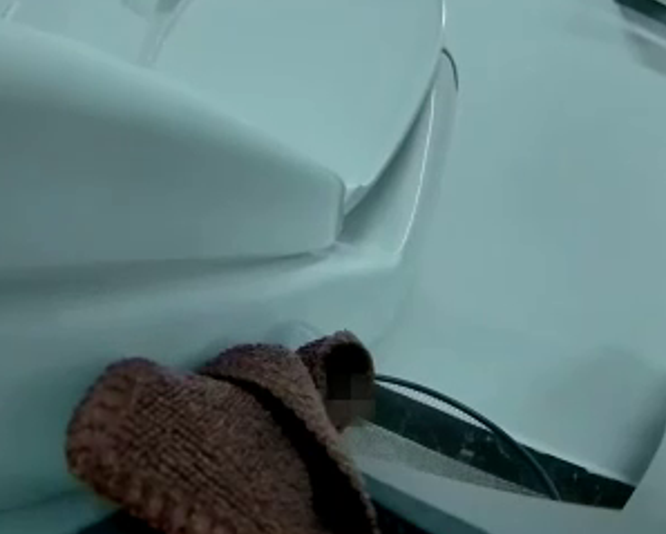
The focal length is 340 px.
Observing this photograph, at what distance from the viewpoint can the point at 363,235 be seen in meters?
0.299

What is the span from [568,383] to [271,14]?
0.804 meters

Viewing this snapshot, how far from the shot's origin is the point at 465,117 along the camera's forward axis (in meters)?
0.624

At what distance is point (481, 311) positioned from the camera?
0.651 m

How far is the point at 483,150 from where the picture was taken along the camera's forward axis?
2.044ft

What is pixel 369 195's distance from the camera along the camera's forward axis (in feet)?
0.990

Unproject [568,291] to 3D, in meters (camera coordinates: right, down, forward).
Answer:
(0.455, 0.040, 0.603)

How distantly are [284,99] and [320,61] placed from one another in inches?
2.20

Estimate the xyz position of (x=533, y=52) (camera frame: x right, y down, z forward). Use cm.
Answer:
(40.1, -41.7, 57.6)

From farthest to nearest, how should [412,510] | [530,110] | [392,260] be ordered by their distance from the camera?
1. [530,110]
2. [392,260]
3. [412,510]

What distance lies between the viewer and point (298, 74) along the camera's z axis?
1.079 feet

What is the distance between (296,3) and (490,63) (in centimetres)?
43.9

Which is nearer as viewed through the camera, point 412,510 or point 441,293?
point 412,510

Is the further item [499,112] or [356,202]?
[499,112]

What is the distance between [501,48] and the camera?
591mm

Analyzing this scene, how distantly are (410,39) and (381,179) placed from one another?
0.499 feet

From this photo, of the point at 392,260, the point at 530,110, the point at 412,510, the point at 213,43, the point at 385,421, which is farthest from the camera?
the point at 385,421

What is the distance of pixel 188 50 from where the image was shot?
1.209 feet

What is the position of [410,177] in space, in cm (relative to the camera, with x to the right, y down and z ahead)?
(7.1, -8.2, 30.9)

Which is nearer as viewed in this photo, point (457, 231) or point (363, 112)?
point (363, 112)

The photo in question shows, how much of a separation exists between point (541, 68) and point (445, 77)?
1.418 ft

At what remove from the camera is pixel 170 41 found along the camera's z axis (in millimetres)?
377

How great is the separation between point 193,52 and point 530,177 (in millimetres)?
600
